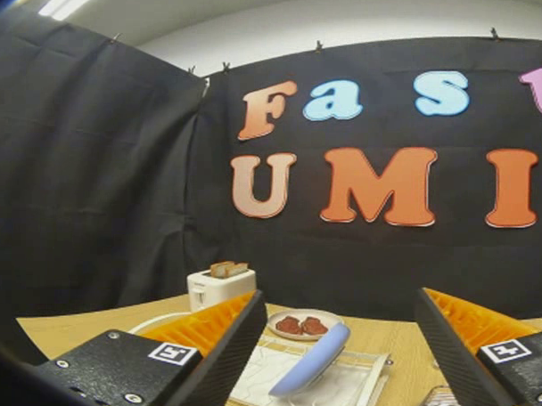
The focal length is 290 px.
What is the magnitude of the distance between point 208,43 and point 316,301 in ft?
6.083

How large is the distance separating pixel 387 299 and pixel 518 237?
0.424 metres

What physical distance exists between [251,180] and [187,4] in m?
1.657

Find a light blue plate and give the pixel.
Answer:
(313,361)

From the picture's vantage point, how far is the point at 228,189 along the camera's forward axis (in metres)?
1.134

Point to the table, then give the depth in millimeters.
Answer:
(406,369), 462 millimeters

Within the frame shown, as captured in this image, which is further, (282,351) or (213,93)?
(213,93)

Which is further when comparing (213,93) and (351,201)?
(213,93)

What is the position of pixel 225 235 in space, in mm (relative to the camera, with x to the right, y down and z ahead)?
(-181, 143, 1120)

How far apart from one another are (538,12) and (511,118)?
1.142 m

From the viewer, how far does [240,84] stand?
1.161 metres

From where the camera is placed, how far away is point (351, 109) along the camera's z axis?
0.866m

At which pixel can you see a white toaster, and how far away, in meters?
(218, 285), 0.705 meters

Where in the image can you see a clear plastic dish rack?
[350,399]

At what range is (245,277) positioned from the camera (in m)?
0.802

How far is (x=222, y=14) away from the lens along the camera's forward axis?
1.640 metres

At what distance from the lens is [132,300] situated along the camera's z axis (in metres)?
1.034

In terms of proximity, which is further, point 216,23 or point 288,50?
point 216,23

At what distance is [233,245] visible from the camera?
1.077 metres

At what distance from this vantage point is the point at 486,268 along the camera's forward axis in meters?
0.601

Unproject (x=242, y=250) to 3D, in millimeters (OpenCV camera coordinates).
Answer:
(-106, 196, 1043)
